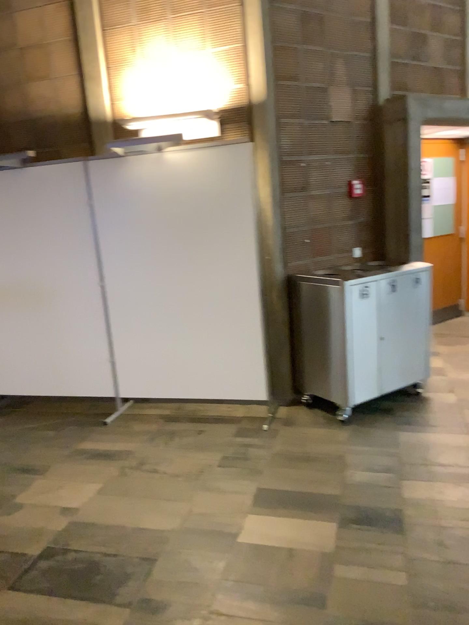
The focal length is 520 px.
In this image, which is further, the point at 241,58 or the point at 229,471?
the point at 241,58

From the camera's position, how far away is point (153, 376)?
3.97 metres

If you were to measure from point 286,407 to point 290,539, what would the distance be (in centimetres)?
157

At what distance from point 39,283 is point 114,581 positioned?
98.9 inches

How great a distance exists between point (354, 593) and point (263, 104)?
2948 mm

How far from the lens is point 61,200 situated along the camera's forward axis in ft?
12.6

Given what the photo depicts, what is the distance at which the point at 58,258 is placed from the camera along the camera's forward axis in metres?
3.96

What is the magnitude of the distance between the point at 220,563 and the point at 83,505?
3.08 ft

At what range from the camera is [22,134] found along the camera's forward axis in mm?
4082

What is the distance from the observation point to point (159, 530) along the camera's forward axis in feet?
8.32

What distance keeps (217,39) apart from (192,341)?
2.12 meters

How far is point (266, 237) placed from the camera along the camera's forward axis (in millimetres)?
3717

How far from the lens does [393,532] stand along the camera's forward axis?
240 cm

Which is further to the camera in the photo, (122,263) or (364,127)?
(364,127)

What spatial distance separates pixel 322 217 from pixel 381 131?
2.96 ft

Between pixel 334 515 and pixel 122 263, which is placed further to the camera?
pixel 122 263

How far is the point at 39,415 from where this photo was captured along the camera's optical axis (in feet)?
13.6

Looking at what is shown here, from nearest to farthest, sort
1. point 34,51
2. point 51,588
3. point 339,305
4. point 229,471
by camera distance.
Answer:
point 51,588, point 229,471, point 339,305, point 34,51

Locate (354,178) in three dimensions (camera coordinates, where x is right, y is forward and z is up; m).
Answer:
(0.95, 4.14, 1.06)

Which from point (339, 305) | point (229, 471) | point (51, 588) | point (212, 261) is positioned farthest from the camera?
point (212, 261)

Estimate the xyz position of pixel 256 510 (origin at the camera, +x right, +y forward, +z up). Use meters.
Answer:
(0.11, 2.64, -1.02)

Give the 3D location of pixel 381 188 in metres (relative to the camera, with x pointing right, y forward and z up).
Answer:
(1.20, 4.28, 1.01)

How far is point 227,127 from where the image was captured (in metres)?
3.62
